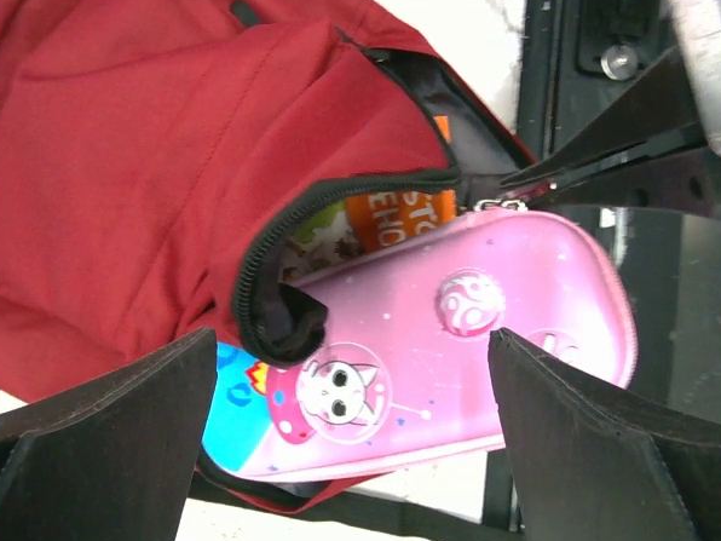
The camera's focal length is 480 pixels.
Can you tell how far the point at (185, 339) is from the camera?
131 mm.
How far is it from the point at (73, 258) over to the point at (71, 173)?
47 mm.
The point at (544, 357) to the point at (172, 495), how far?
97 mm.
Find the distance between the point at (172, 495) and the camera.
114 mm.
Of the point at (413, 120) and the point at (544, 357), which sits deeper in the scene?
The point at (413, 120).
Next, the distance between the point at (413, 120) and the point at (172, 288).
154 mm.
